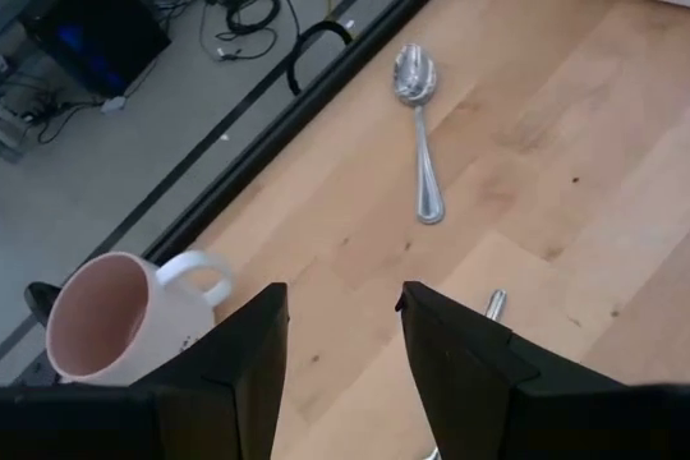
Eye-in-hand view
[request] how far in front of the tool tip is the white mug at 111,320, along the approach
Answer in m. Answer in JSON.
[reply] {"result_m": 0.194}
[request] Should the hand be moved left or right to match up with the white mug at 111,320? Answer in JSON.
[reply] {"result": "left"}
